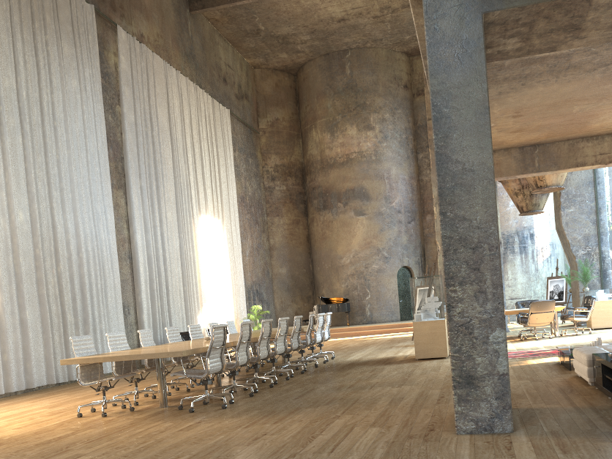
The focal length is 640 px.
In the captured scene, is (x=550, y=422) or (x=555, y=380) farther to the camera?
(x=555, y=380)

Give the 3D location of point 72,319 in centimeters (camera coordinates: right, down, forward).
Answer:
(-491, 189, 1354)

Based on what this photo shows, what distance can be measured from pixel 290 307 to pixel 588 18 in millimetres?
23094

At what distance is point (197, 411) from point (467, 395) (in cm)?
373

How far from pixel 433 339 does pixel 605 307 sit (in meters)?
6.65

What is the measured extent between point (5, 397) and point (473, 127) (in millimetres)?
9972

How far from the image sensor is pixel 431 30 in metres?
5.34

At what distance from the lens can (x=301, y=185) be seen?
29250 mm

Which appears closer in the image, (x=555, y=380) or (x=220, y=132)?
(x=555, y=380)

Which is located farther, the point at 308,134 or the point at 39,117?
the point at 308,134

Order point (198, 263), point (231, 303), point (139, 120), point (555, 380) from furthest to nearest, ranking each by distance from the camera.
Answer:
point (231, 303), point (198, 263), point (139, 120), point (555, 380)

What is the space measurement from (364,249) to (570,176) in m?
10.00

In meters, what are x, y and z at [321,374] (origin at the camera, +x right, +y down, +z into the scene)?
(0.25, 2.44, 10.67)

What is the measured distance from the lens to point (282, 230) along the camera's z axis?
28248mm

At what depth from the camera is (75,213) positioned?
1419 centimetres

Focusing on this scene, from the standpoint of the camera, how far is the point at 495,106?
32.2 ft

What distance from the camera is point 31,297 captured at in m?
12.4

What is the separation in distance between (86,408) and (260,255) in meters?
18.0

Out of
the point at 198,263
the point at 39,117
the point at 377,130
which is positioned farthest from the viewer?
the point at 377,130

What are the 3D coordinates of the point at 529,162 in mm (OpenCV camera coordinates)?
(4235, -1253, 12451)

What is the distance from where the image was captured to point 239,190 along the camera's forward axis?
82.3 feet

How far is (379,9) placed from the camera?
963 inches

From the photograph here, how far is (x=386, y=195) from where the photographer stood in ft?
88.6
